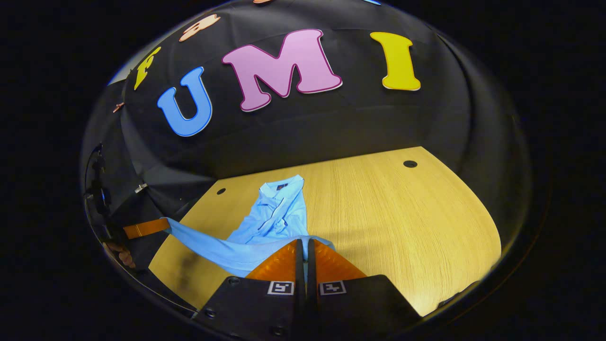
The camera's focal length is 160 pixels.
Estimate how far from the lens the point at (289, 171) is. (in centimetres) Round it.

The point at (289, 171) sits about 65 centimetres away.

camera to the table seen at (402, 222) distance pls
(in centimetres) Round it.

The table seen at (402, 222) sits about 26 centimetres away.

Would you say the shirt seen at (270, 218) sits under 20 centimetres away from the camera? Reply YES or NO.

NO.

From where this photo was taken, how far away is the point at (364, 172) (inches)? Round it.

18 inches, roughly.

